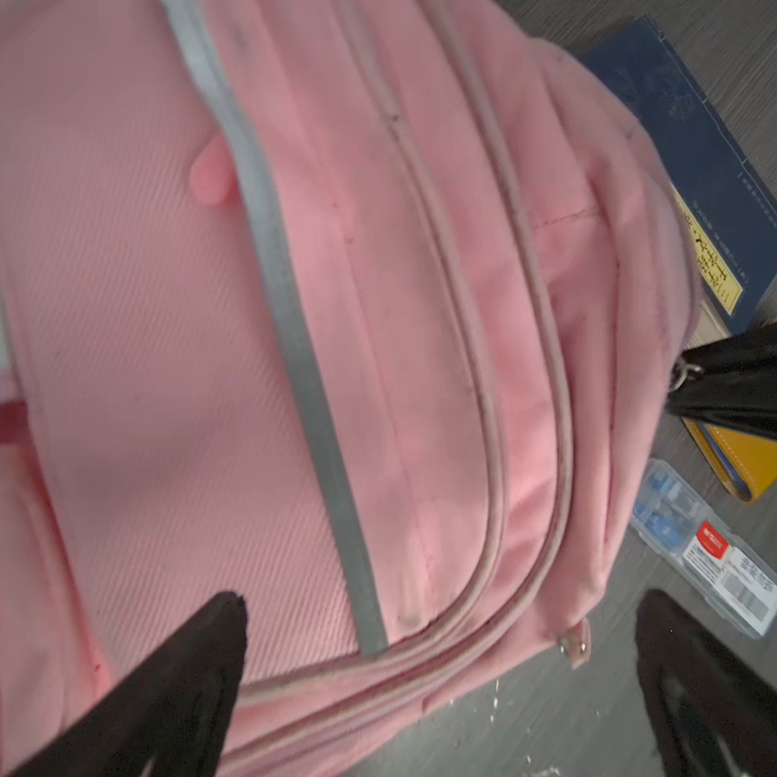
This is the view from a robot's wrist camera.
A time-of-flight sensor at the camera times light round trips. Which gives the longer round trip: the blue book at (745, 233) or the grey reflective strip at (261, 184)? Answer: the blue book
Would the grey reflective strip at (261, 184) sit on the right once the photo is rotated through 180 degrees? Answer: yes
Would the blue book at (745, 233) sit on the left once the photo is rotated through 180 degrees? Answer: yes
Suppose a leash fixed at the camera lets a toy go as far as the blue book at (745, 233) at most. Could the toy get to the grey reflective strip at (261, 184)? Answer: yes
From the camera's view, which side of the grey reflective strip at (261, 184) faces away from the blue book at (745, 233), right or left, so a sideways reach there won't hit the blue book at (745, 233)? Answer: left
